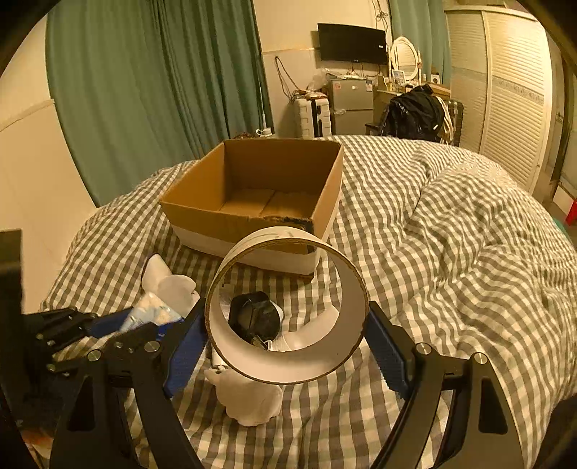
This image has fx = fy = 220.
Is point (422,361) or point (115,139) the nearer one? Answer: Point (422,361)
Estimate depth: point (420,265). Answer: 9.7 in
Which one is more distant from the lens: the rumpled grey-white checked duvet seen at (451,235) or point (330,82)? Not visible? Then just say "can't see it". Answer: Point (330,82)
